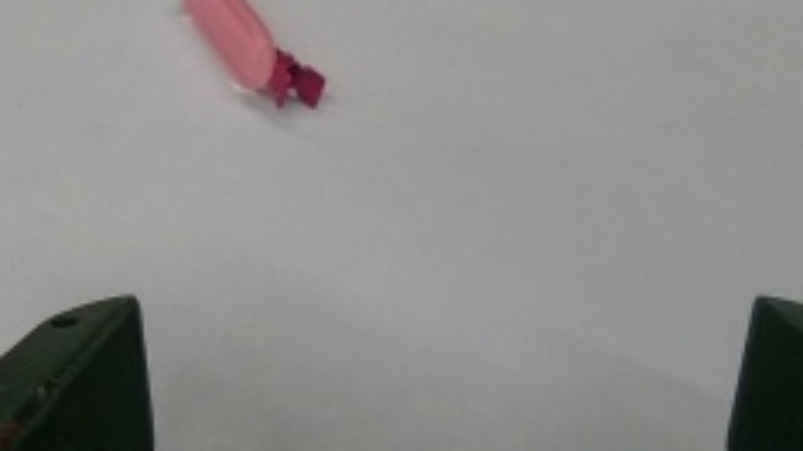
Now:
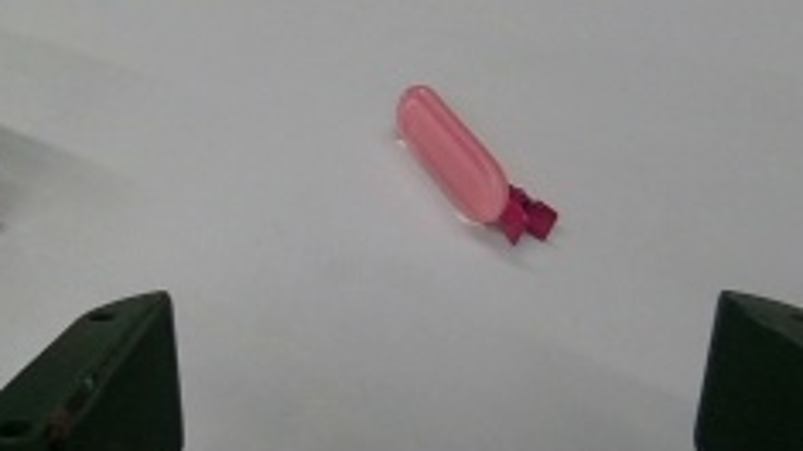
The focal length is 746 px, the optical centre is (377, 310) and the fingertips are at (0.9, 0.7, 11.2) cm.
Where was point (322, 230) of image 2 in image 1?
[91, 95]
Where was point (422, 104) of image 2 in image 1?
out of view
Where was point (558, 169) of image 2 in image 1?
[340, 46]
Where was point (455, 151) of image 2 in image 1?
[228, 18]
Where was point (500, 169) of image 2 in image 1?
[269, 34]
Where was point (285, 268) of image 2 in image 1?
[46, 129]
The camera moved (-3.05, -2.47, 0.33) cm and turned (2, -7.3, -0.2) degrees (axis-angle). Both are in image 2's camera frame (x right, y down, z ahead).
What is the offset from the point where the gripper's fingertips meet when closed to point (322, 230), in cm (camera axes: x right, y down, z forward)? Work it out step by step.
Match in image 1: (91, 95)
Lens distortion: small
Without the rotation = (91, 95) rotated by (-2, 7.3, 0.2) degrees = (198, 130)
Parallax in x = 198 - 322 = -124 px
Pixels from centre = 198 - 377 = -179 px
Depth = (focal length · move right - pixels from centre · move ahead) / parallax = (746 · (-3.05) - (-179) · 0.33) / (-124) = (-2275.3 - (-59.07)) / (-124) = -2216.23 / (-124) = 17.9 cm
Right of the camera = (x - centre x) · depth / focal length = (322 - 377) · 17.9 / 746 = -1.3 cm
Down from the camera = (y - centre y) · depth / focal length = (230 - 310) · 17.9 / 746 = -1.9 cm
Offset = (right, down, depth) - fingertips = (-1.3, -1.9, 17.9) - (0.9, 0.7, 11.2) = (-2.2, -2.6, 6.7) cm
Would closing now pinch that exact spot? no
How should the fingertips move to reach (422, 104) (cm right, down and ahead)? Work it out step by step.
Match in image 1: out of view, so can't triangulate
Estimated depth ≈ 18.6 cm
Right of the camera = (x - centre x) · depth / focal length = (422 - 377) · 18.6 / 746 = 1.1 cm
Down from the camera = (y - centre y) · depth / focal length = (104 - 310) · 18.6 / 746 = -5.1 cm
Offset = (right, down, depth) - fingertips = (1.1, -5.1, 18.6) - (0.9, 0.7, 11.2) = (0.2, -5.8, 7.4) cm
Would closing now pinch that exact spot? no
